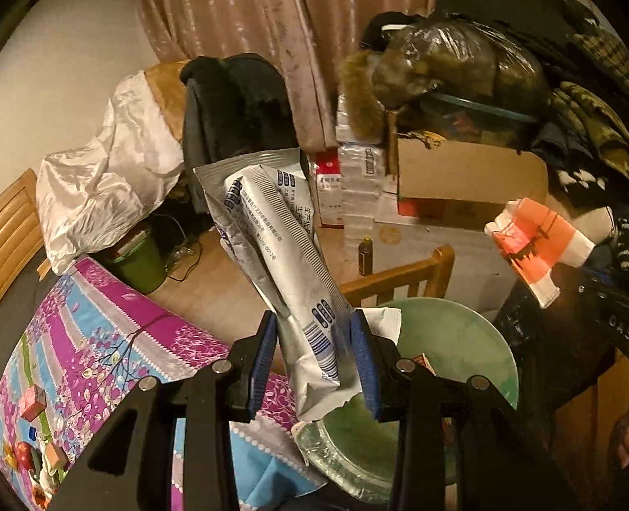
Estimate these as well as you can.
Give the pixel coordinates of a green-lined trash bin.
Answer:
x=469, y=344
